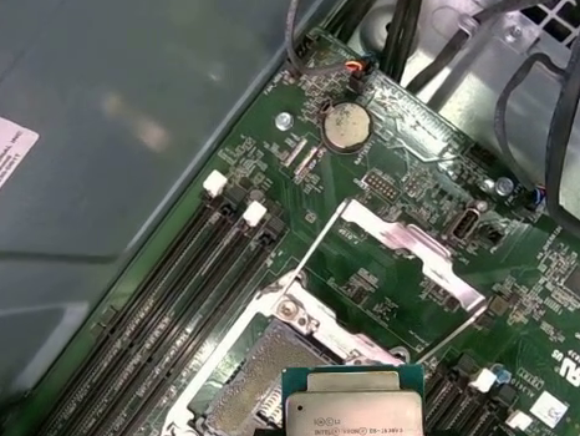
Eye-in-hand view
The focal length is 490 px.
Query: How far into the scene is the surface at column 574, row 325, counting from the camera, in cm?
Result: 20.3
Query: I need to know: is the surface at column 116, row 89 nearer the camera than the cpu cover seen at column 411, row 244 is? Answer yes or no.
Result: yes
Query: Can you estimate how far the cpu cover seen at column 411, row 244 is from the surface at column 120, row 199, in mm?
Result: 118
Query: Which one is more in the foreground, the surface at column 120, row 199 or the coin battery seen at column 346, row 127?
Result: surface at column 120, row 199
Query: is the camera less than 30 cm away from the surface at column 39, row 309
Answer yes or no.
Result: yes
